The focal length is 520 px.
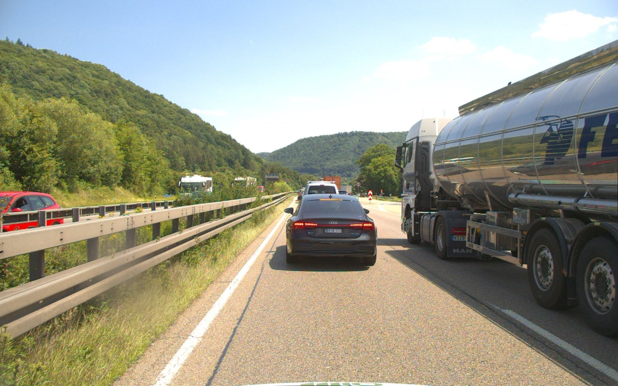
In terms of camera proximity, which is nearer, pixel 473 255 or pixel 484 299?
pixel 484 299

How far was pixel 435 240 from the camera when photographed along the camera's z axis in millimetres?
12716

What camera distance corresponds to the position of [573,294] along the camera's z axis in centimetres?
635

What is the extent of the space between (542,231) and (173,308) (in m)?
5.03

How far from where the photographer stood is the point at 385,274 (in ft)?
31.1

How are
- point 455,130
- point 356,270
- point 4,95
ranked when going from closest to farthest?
point 356,270 < point 455,130 < point 4,95

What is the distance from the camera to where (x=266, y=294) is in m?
7.72

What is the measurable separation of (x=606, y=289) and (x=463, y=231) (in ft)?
17.8

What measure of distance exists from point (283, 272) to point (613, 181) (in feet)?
18.8

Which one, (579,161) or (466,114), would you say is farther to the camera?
(466,114)

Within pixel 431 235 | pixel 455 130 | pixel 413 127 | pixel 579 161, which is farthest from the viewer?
pixel 413 127

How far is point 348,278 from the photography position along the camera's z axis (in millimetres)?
9208

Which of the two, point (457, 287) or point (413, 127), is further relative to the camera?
point (413, 127)

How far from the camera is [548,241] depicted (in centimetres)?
700

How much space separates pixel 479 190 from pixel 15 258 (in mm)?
8929

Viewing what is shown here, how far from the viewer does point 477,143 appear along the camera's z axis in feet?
33.5

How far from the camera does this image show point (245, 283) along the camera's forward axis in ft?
28.1

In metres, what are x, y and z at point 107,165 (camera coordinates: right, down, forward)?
(-26.87, -3.03, 67.50)

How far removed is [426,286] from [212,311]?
11.6ft

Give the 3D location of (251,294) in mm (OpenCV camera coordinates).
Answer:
(-930, 1490, 7736)

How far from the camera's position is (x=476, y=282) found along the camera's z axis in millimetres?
8896

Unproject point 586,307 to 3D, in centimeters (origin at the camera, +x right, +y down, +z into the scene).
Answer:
(318, 132, 607)

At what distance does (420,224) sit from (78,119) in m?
51.9
